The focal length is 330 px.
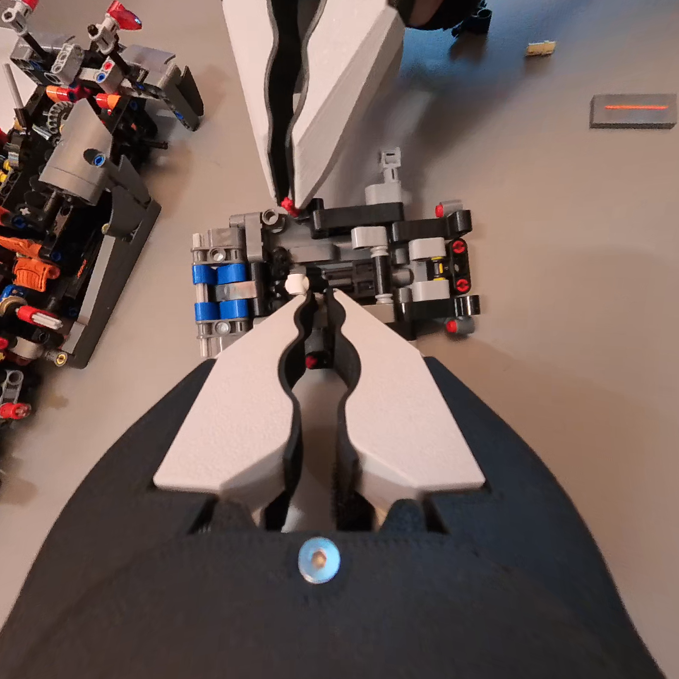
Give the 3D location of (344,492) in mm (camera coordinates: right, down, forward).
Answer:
(1, 63, 142)

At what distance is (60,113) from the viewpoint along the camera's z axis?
182 millimetres

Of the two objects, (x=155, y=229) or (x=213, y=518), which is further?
(x=155, y=229)

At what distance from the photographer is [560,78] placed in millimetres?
168

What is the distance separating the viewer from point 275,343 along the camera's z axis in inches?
3.93

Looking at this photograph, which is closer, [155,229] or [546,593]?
[546,593]

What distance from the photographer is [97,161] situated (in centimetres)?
15.2

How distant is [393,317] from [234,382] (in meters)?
0.077

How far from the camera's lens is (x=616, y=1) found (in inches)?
6.77

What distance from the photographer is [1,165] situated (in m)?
0.170

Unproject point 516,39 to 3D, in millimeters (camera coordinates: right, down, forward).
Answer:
(93, -159, 176)

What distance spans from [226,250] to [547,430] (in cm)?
15.3

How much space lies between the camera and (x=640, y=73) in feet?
0.533

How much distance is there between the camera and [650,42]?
0.165 m

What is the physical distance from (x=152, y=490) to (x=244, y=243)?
4.43 inches

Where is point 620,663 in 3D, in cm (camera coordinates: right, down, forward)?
(3.6, 4.1, 4.7)

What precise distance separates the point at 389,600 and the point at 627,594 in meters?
0.131

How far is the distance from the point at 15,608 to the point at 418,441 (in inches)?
2.77

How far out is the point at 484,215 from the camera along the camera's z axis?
160 mm

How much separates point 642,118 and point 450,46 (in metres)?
0.101
